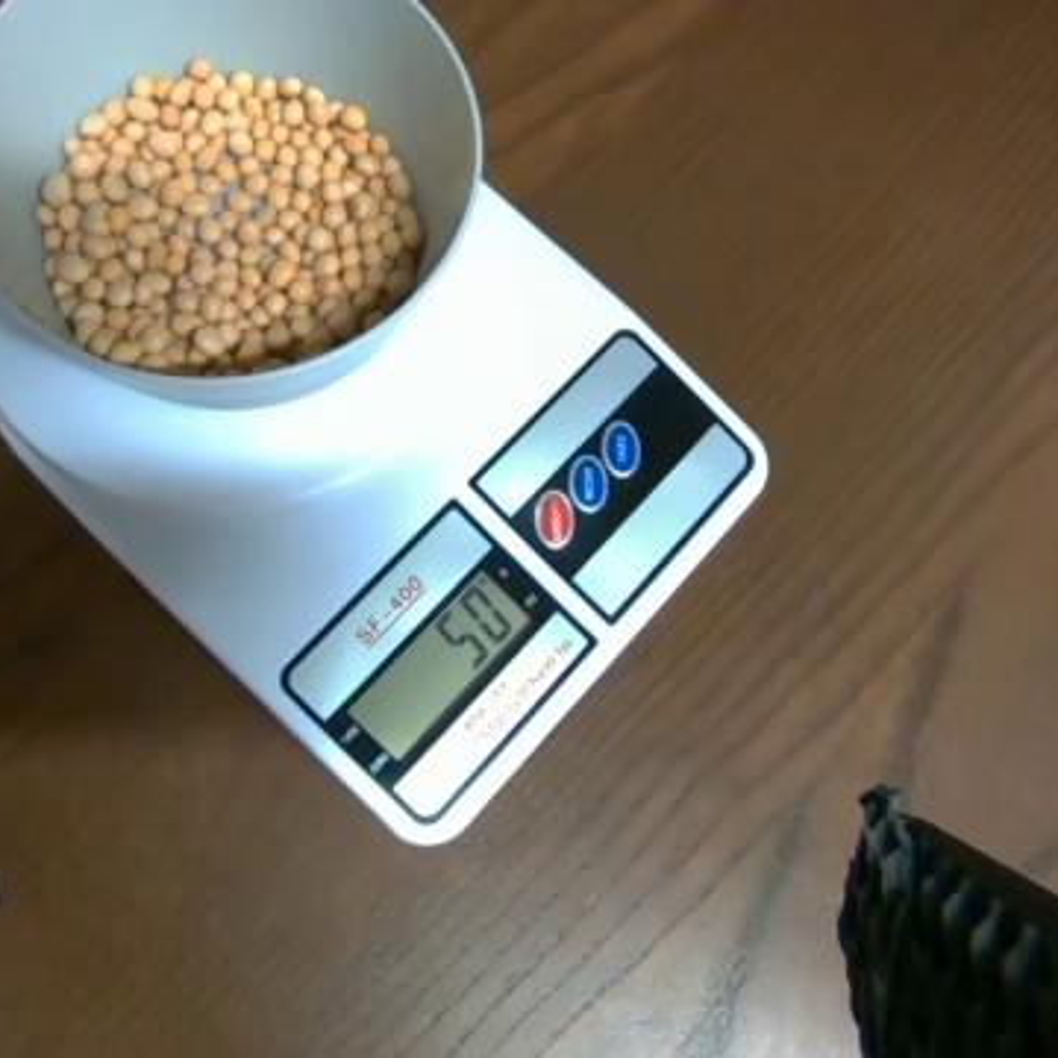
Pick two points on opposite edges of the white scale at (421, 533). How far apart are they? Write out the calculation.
Actual size: about 15.2 cm
Edge pixels: (156, 598), (527, 221)
Size in pixels = sqrt((527 - 156)^2 + (598 - 221)^2) = 529 px
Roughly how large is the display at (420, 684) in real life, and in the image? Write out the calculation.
Actual size: about 5.2 cm
Edge pixels: (371, 736), (507, 594)
Size in pixels = sqrt((507 - 371)^2 + (736 - 594)^2) = 197 px
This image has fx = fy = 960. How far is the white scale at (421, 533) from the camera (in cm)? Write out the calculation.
Depth = focal length * actual size / size in pixels = 960 * 15.2 / 529 = 27.6 cm
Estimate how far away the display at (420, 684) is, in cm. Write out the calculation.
Depth = focal length * actual size / size in pixels = 960 * 5.2 / 197 = 25.3 cm
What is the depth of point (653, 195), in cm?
31.6
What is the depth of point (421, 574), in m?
0.255
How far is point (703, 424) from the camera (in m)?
0.277
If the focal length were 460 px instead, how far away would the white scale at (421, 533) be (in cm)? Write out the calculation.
Depth = focal length * actual size / size in pixels = 460 * 15.2 / 529 = 13.2 cm
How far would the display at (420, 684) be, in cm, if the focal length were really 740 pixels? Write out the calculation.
Depth = focal length * actual size / size in pixels = 740 * 5.2 / 197 = 19.5 cm
